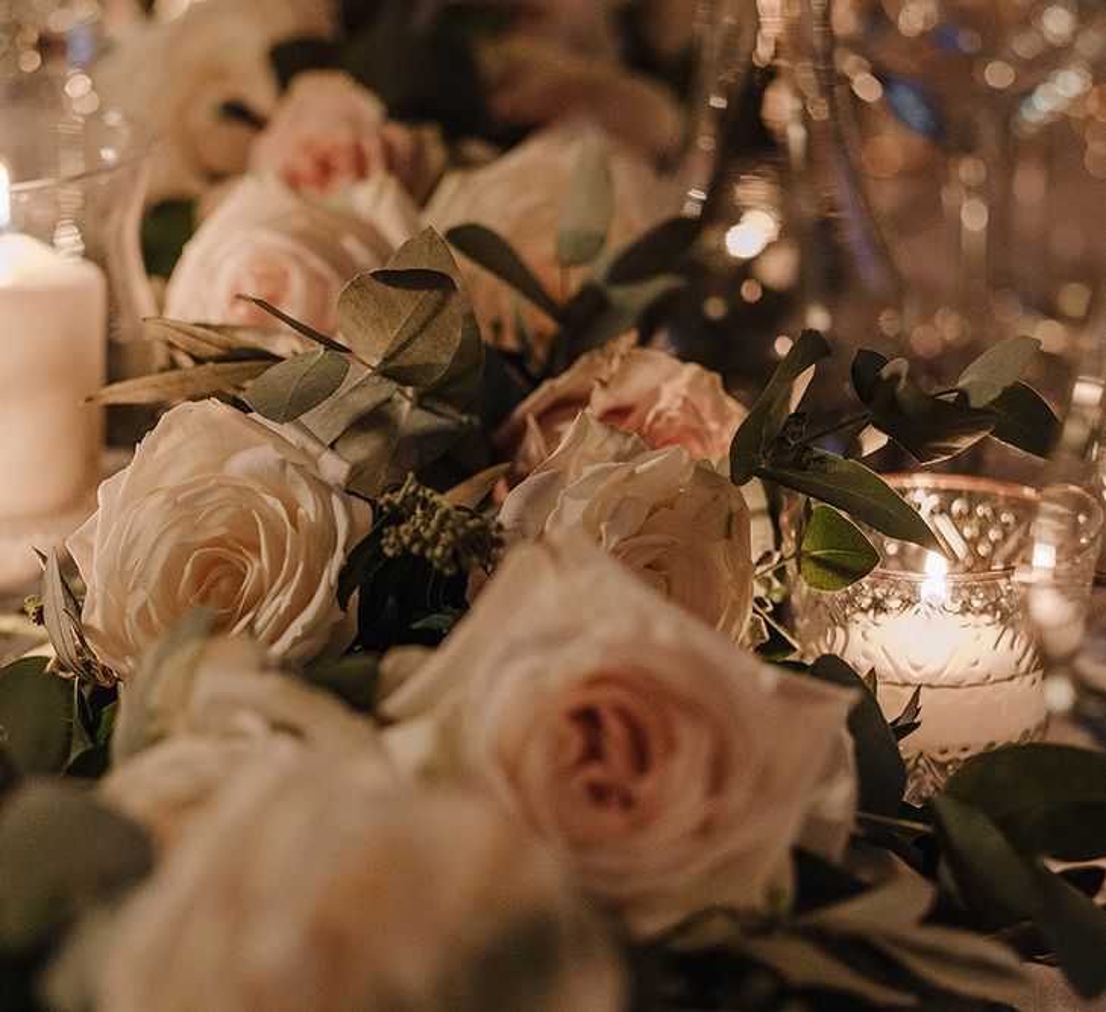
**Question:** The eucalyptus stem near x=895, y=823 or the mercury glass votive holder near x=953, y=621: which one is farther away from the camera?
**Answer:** the mercury glass votive holder

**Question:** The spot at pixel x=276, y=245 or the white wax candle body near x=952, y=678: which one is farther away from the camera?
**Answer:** the spot at pixel x=276, y=245

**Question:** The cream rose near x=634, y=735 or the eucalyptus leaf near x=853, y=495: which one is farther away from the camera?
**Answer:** the eucalyptus leaf

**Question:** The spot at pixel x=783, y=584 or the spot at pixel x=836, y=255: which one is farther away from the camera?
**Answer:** the spot at pixel x=836, y=255

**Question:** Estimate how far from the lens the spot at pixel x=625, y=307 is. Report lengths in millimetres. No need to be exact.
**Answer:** 740 mm

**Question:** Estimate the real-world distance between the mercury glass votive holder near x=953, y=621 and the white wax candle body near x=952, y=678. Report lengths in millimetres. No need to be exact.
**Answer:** 18 mm

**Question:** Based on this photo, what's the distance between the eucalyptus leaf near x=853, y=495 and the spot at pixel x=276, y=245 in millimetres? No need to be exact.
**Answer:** 256 mm

